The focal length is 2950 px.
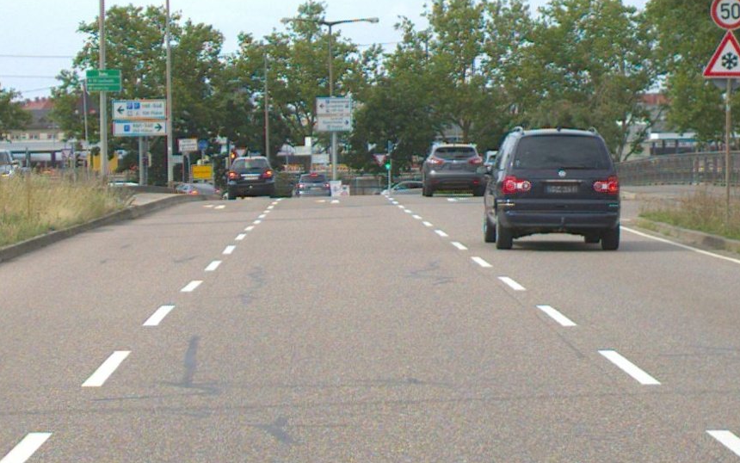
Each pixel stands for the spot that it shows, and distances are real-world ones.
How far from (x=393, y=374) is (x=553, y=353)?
2295mm

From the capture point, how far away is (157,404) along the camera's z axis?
1710cm

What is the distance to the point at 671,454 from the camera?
46.9 ft

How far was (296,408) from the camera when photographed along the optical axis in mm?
16874

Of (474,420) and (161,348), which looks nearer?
(474,420)

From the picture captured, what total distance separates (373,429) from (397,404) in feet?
4.71

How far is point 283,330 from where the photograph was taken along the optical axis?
77.3ft

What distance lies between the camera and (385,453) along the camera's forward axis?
14.3m

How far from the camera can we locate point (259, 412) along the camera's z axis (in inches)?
652

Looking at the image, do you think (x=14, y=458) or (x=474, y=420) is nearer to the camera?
(x=14, y=458)

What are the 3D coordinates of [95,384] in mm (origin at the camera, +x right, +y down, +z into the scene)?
(-1713, 949, 18422)

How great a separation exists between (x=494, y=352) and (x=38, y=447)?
708 cm

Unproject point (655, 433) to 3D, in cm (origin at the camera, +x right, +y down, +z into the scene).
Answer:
(147, 103, 1528)

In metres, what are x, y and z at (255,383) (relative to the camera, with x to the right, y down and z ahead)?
(-0.72, 0.95, 18.54)

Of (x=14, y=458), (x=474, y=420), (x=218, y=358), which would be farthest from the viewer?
(x=218, y=358)

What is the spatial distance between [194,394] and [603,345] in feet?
16.2

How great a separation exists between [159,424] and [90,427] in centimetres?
41

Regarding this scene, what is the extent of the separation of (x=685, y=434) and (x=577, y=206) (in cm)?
2553

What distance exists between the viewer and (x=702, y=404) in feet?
56.0

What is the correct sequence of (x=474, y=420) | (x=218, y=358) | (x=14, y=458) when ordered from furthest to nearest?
(x=218, y=358)
(x=474, y=420)
(x=14, y=458)

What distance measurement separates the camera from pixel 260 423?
1593 centimetres

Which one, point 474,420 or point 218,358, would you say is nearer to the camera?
point 474,420

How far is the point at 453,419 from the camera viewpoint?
16.1 meters
